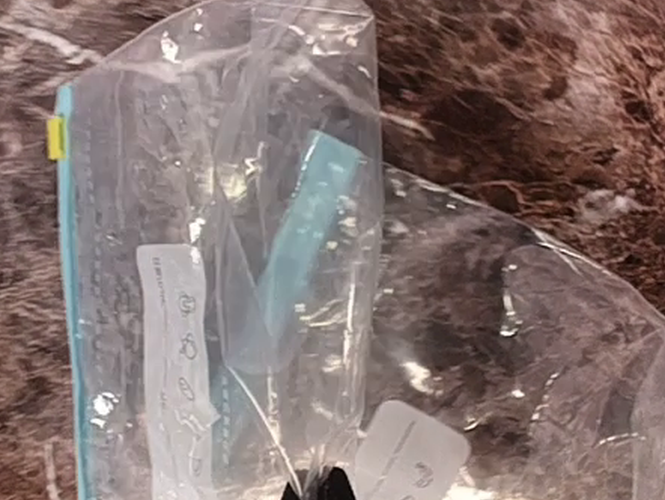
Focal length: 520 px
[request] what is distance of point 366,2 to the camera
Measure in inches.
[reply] That's 5.5 in.
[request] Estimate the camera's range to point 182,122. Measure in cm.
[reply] It's roughly 15.2 cm from the lens.
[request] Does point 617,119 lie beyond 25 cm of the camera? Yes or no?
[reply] No.
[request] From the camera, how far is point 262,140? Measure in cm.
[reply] Roughly 14.4 cm.
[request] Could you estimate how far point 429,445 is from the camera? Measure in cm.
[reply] Roughly 13.1 cm from the viewpoint.
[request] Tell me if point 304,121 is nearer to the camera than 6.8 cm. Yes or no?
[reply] No.
